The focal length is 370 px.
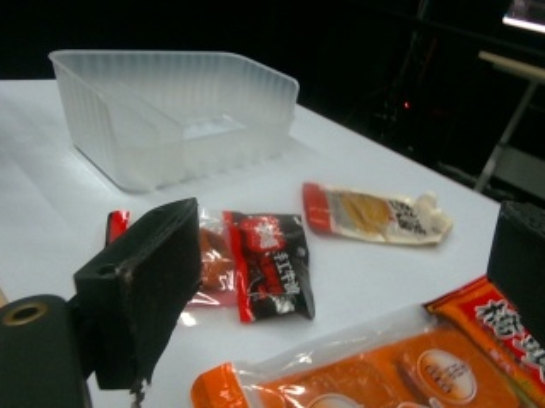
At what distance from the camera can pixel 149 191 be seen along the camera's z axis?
36.3 cm

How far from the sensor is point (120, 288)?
0.216 feet

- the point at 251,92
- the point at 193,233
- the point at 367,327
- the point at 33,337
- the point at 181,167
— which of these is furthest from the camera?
the point at 251,92

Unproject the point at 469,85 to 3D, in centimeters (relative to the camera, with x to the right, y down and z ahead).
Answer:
(82.5, -49.7, 147.4)

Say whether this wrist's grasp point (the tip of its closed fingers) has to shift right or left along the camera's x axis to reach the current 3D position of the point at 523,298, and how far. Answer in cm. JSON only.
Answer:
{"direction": "right", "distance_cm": 3.6}

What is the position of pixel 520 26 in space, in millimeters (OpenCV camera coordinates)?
(961, -692, 1341)

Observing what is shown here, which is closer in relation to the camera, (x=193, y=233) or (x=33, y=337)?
(x=33, y=337)

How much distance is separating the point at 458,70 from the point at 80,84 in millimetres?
1960

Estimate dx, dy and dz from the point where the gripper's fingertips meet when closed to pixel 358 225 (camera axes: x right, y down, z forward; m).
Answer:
(0.064, 0.014, 0.242)

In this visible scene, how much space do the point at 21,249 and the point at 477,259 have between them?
1.296 feet

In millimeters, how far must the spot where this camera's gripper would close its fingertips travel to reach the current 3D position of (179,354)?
160

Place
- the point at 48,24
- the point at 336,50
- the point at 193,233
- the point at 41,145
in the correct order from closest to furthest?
the point at 193,233 < the point at 41,145 < the point at 48,24 < the point at 336,50

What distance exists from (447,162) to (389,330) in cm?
204.4

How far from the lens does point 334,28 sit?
5.283ft

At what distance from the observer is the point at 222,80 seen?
1.692ft

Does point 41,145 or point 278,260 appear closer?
point 278,260

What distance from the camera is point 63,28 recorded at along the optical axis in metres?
1.01

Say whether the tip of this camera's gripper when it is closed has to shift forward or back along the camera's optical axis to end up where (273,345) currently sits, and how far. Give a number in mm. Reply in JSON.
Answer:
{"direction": "forward", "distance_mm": 129}

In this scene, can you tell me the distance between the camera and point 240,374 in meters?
0.22

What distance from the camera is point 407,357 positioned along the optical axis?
0.23 meters

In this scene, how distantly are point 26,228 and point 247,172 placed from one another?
0.21 m

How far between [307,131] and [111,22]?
84.3 centimetres

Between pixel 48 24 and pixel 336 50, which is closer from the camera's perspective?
pixel 48 24

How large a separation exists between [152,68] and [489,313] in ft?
1.42

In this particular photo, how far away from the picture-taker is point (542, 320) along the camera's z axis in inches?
2.81

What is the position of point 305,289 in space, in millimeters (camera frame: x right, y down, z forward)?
(24, 62, 265)

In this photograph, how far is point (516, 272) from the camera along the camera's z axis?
0.257 ft
